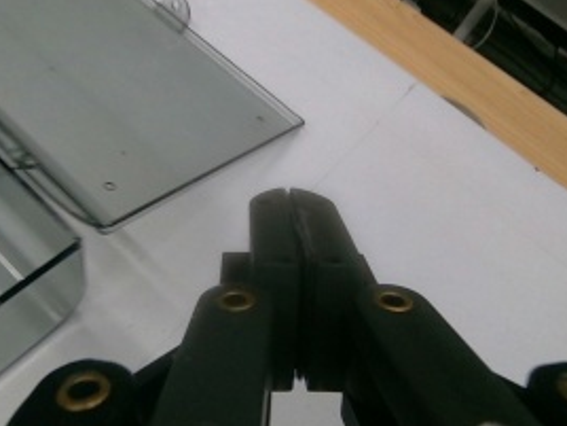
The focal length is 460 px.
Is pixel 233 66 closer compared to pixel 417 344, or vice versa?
pixel 417 344

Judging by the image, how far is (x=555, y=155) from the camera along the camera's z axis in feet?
0.99

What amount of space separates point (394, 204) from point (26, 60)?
0.18m

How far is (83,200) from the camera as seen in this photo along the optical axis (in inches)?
6.64

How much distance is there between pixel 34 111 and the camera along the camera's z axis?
0.600ft

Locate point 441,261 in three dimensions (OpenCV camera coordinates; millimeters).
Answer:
(68, 21, 206)

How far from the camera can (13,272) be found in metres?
0.15

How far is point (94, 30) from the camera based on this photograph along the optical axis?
0.707 feet

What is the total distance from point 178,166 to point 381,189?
0.307 feet

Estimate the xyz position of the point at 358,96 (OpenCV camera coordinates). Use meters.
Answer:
(0.039, -0.061, 0.246)

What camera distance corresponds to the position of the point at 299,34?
25.8 centimetres

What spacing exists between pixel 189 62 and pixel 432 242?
0.14 metres

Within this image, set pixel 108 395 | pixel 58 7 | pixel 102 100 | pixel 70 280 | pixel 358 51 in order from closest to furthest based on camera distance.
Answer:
1. pixel 108 395
2. pixel 70 280
3. pixel 102 100
4. pixel 58 7
5. pixel 358 51

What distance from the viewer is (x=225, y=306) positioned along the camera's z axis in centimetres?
7.1

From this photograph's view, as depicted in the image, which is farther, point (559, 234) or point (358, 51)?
point (358, 51)

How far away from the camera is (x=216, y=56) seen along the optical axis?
0.757ft

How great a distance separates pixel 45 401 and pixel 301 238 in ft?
0.17

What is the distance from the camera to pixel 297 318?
3.25 inches

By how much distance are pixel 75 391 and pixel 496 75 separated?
0.34 m

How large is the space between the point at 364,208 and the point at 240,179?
0.188 feet

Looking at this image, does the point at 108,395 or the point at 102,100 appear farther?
the point at 102,100

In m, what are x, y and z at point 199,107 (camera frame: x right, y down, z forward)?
(-0.039, -0.049, 0.210)

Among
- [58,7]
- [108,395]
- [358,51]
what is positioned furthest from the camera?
[358,51]
